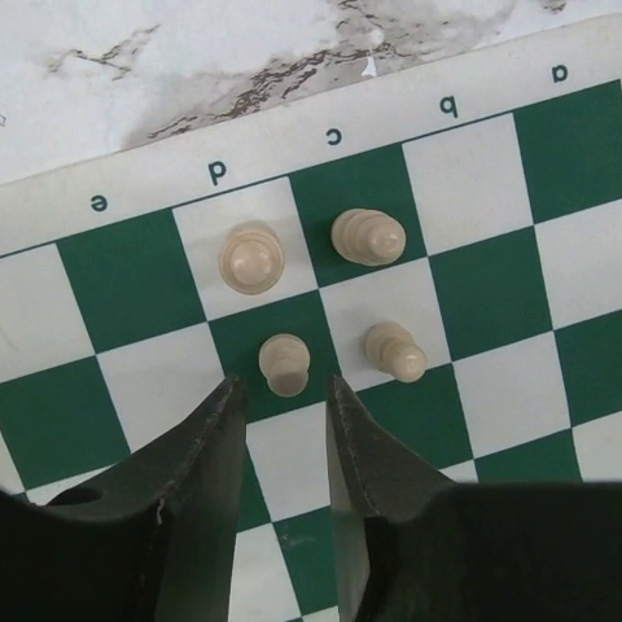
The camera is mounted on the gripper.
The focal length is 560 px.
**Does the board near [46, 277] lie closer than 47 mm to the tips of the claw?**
no

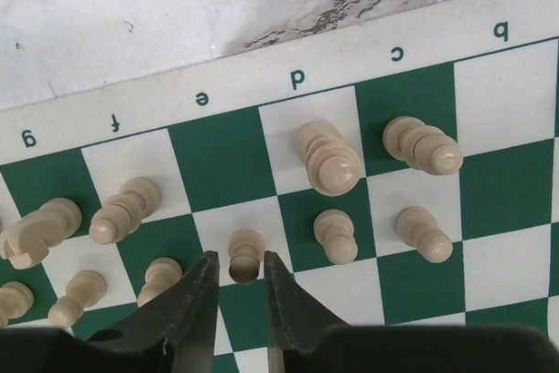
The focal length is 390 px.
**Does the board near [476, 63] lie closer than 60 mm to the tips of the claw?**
no

